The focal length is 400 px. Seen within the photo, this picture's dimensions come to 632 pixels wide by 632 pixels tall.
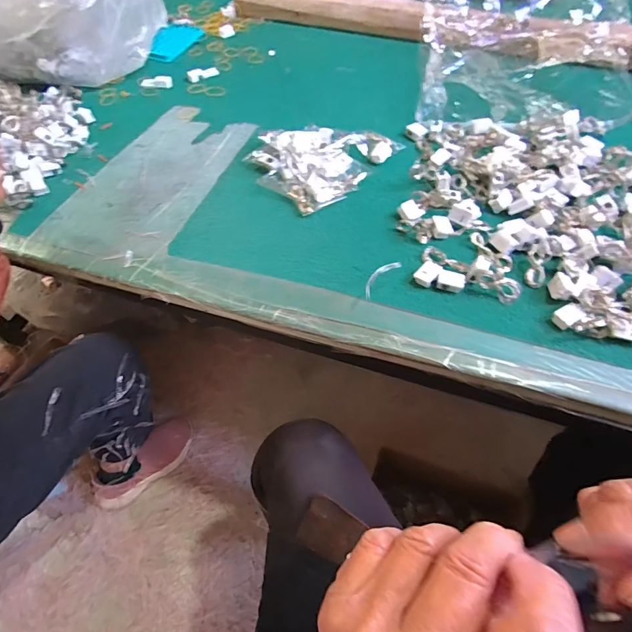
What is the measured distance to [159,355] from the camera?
1.048m

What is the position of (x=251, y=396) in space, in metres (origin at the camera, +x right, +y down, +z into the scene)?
(-0.162, 0.201, 0.953)

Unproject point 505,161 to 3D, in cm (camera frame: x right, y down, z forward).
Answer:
(25.0, -20.2, 56.3)

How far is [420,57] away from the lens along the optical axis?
71.1 cm

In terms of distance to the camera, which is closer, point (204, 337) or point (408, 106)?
point (408, 106)

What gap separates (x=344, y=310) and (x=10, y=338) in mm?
1116

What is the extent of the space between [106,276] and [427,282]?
400 mm

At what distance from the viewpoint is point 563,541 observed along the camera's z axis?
17.1 cm

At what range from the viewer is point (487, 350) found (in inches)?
16.87

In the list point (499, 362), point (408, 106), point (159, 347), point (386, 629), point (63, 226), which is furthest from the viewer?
point (159, 347)

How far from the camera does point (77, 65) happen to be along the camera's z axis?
29.59 inches

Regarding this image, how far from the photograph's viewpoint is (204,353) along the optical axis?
107.1cm

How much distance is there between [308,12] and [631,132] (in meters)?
0.648

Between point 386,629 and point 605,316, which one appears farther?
point 605,316

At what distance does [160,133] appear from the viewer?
2.224 feet

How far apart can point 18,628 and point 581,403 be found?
3.481ft

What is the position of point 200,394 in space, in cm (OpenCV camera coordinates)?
(-29.3, 20.0, 97.2)

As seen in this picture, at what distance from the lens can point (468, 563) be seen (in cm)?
14.8

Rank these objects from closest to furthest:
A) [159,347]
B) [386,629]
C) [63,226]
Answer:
[386,629]
[63,226]
[159,347]

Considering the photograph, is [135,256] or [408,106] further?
[408,106]

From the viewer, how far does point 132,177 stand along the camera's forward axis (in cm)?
60.7

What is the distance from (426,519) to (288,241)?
0.666m

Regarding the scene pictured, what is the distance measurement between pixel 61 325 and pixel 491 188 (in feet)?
2.976
